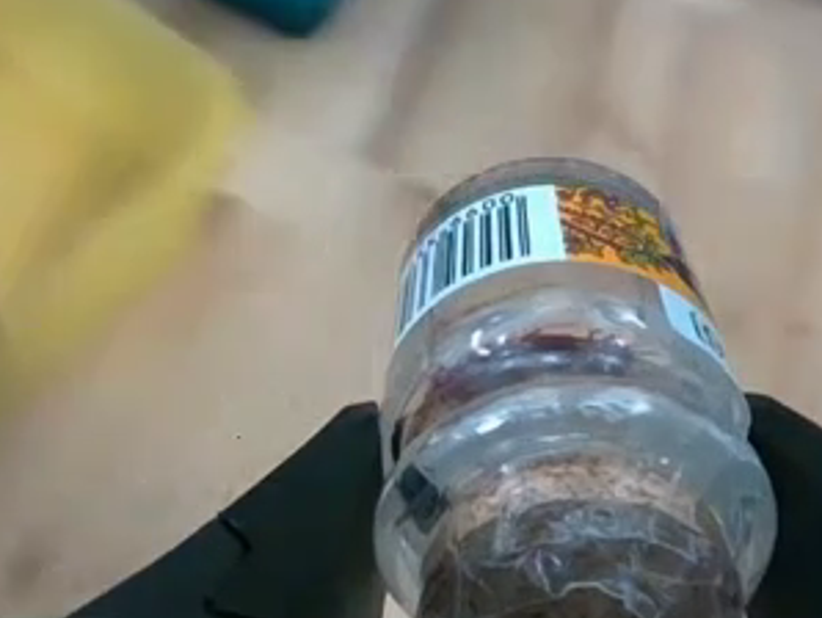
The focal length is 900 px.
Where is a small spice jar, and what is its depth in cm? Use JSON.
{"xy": [566, 440], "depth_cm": 7.6}
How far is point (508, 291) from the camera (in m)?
0.091
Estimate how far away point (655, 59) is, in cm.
48.3
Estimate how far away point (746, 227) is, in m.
0.447
